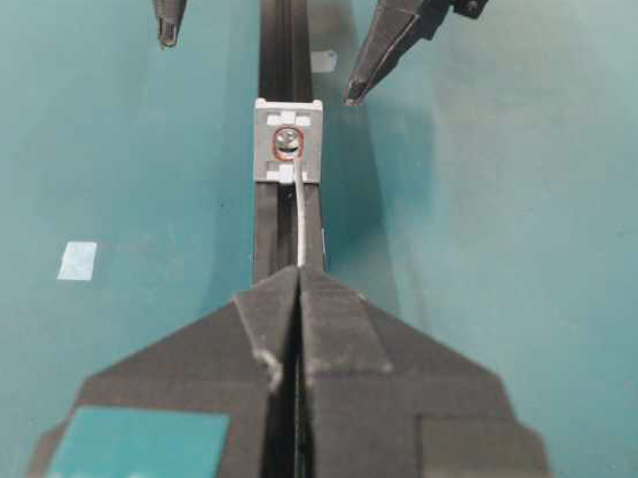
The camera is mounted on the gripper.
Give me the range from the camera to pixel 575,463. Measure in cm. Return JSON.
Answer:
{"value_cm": 20.3}
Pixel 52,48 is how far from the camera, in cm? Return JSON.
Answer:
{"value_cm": 33.8}
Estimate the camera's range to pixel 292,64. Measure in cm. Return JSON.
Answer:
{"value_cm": 27.1}
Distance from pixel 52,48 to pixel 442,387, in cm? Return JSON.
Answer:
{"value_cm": 30.6}
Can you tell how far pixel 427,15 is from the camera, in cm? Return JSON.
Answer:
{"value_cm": 24.6}
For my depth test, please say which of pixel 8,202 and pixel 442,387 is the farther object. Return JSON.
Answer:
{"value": "pixel 8,202"}
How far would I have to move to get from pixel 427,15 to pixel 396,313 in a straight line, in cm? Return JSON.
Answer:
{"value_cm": 9.8}
